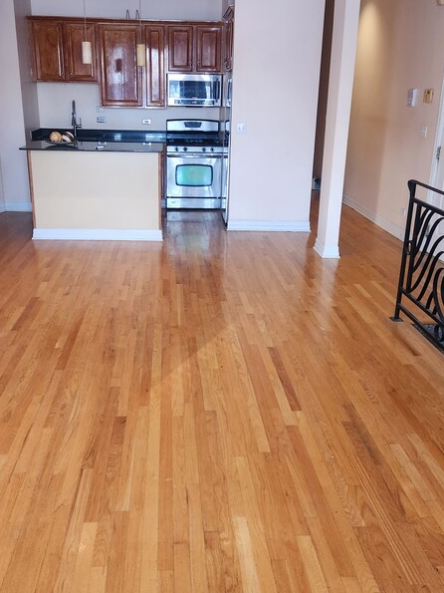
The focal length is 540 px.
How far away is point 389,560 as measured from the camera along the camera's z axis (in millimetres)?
1980

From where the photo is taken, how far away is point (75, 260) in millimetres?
5207

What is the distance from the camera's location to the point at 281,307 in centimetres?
424

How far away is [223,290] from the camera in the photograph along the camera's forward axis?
4563mm

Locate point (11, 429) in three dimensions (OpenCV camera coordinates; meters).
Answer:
(-1.03, 0.64, 2.63)

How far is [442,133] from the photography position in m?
5.33

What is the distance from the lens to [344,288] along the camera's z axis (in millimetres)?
4695

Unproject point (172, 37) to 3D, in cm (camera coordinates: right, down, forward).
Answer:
(-65, -339, 692)

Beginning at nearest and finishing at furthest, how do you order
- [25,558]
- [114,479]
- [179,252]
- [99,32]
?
1. [25,558]
2. [114,479]
3. [179,252]
4. [99,32]

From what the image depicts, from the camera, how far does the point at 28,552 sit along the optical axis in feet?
6.35

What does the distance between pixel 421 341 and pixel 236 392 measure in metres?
1.47

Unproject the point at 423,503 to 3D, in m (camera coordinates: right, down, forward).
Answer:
(0.82, 0.84, 2.26)

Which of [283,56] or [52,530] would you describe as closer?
[52,530]

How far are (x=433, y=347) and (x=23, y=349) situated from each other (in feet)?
8.81

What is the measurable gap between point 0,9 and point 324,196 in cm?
455

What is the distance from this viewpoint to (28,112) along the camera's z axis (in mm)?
6949

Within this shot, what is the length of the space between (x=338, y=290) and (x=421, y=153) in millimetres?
2147

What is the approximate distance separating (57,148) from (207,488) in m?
4.40

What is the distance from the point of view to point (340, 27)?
4.91 m

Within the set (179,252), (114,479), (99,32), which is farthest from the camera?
(99,32)

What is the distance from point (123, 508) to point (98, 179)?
4210 mm

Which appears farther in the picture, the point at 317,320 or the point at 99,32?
the point at 99,32

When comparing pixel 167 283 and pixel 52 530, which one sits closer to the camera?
pixel 52 530
